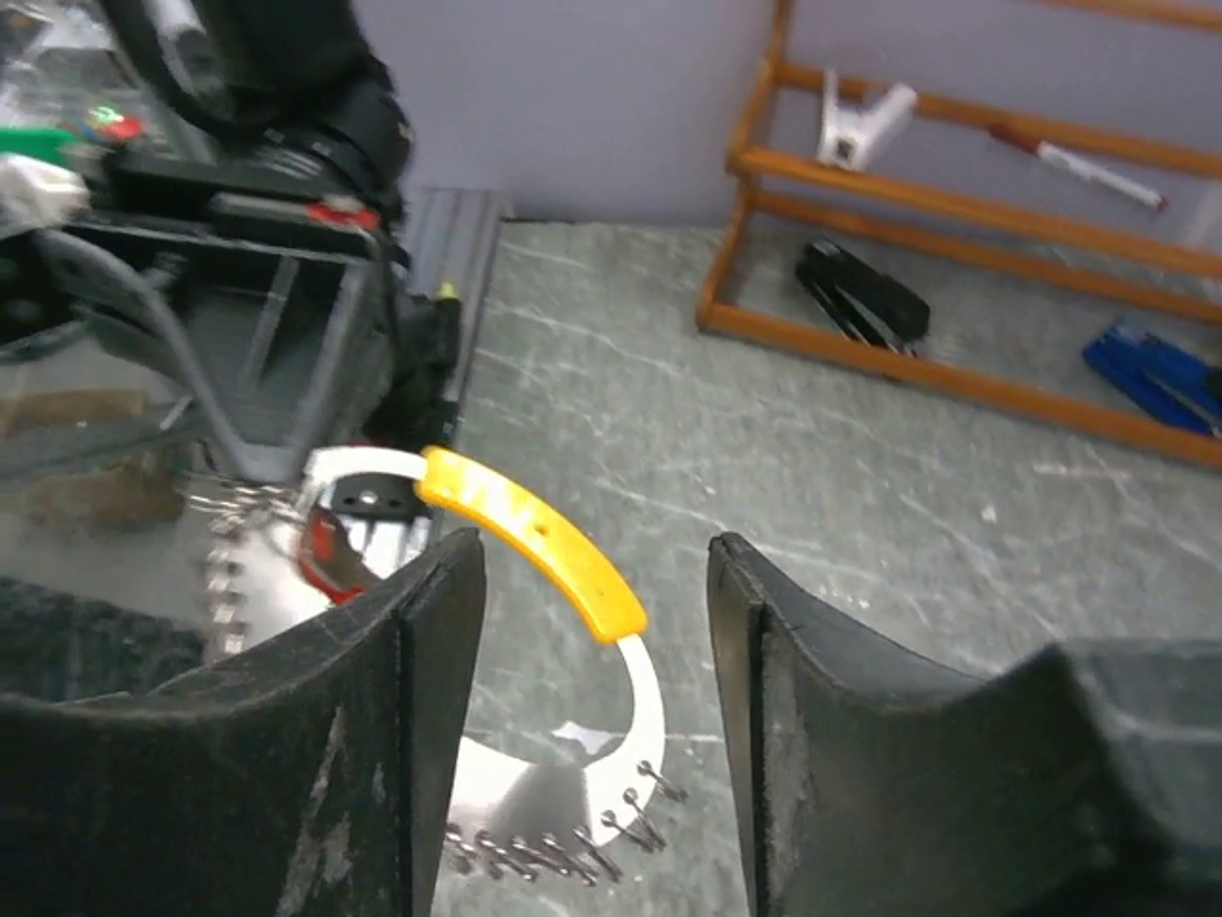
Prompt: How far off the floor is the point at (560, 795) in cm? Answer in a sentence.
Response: Its height is 31.2 centimeters.

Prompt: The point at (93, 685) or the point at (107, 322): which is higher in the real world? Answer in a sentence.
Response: The point at (107, 322) is higher.

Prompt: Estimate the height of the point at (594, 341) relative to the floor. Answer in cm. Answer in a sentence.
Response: It's 0.0 centimeters up.

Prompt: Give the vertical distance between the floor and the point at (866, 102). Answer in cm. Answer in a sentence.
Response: Its height is 17.6 centimeters.

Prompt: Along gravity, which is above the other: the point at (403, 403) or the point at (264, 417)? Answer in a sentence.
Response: It's the point at (264, 417).

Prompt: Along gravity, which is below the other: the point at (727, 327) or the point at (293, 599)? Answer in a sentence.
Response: It's the point at (727, 327).

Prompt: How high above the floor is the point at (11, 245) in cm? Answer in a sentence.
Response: It's 35.0 centimeters up.

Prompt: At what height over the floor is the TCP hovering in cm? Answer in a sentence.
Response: I'd estimate 38.8 centimeters.

